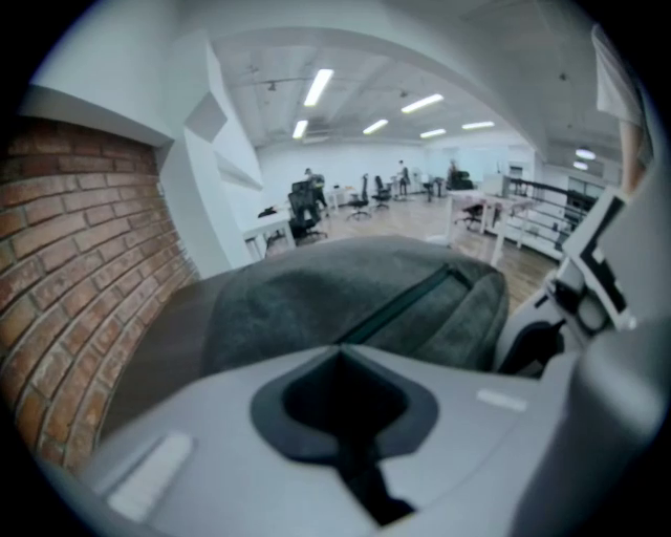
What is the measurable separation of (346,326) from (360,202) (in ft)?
13.58

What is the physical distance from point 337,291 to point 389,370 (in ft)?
0.28

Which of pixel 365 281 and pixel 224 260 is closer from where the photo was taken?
pixel 365 281

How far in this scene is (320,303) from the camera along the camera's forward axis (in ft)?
0.45

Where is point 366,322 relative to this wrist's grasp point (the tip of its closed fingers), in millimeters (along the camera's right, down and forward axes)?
(16, -10, 14)

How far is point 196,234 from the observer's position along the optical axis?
25.19 inches

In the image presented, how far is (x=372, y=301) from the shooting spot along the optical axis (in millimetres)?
132

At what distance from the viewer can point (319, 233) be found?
3.18 metres

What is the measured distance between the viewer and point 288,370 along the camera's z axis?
6.9cm

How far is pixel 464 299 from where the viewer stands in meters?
0.14

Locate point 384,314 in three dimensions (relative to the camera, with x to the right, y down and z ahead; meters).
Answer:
(0.040, 0.037, 0.127)

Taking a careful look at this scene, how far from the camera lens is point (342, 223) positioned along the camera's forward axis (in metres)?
3.63

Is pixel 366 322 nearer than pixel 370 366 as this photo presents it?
No

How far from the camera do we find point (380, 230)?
2.84m

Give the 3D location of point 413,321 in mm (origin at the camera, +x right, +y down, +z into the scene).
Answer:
(66, 45, 125)

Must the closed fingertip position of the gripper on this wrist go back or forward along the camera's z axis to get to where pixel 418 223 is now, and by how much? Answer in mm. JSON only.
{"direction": "forward", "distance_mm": 2664}

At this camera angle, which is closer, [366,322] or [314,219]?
[366,322]

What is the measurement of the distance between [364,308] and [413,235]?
8.554ft

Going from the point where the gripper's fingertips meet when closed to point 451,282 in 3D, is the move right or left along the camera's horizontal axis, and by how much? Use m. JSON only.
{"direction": "right", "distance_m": 0.114}

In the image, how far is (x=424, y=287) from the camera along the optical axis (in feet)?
0.46

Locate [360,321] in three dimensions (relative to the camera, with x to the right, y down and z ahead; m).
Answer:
(0.019, 0.042, 0.124)

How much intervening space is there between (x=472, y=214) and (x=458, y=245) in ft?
3.56

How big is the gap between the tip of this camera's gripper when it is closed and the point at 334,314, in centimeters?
2.7

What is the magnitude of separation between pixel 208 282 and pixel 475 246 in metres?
2.64

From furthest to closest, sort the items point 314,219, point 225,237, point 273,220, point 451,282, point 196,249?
point 314,219, point 273,220, point 225,237, point 196,249, point 451,282

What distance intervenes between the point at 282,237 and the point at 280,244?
17.61 inches

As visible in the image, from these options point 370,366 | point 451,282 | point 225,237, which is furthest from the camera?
point 225,237
